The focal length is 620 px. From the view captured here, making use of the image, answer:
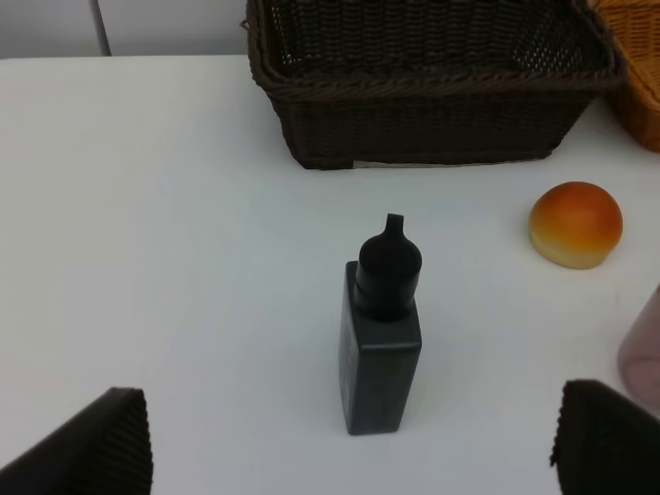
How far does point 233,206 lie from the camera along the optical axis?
503 mm

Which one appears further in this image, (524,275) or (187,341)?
(524,275)

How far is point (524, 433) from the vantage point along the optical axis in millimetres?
392

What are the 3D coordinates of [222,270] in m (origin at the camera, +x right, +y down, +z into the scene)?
(-0.084, 0.014, 0.461)

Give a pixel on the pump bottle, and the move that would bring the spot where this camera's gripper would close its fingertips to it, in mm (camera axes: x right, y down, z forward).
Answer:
[382,341], offset (18, 12, 170)

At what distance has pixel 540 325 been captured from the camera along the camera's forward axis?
445 mm

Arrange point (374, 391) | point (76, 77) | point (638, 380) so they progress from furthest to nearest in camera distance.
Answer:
point (76, 77) → point (638, 380) → point (374, 391)

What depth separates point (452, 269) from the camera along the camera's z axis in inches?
18.63

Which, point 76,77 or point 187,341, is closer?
point 187,341

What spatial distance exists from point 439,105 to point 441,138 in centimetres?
4.0

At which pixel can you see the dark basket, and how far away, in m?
[433,124], 0.493 m

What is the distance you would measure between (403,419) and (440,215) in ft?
0.598

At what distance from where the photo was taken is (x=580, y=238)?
18.02 inches

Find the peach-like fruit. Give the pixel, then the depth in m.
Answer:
[576, 223], 0.457 m

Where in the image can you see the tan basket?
(634, 72)

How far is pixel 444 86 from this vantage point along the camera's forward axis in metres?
0.453

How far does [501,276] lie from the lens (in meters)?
0.471

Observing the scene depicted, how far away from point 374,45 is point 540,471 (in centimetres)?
41.9

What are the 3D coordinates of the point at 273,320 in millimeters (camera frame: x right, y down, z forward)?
(-43, 48, 436)

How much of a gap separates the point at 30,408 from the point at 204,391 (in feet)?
0.342

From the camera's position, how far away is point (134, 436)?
114mm
